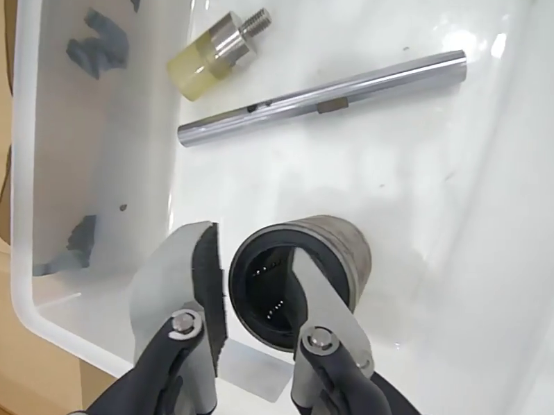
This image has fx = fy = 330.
Given the long steel rod seen at (x=323, y=99) and the dark metal bearing sleeve seen at (x=330, y=252), return the one closer to the camera.

the dark metal bearing sleeve

What's your best estimate of how long the yellowish threaded stud seen at (x=217, y=54) is, in cm?

6.4 centimeters

How far does the camera sit from the yellowish threaded stud seen at (x=217, y=54), in cm?

18.4 centimeters

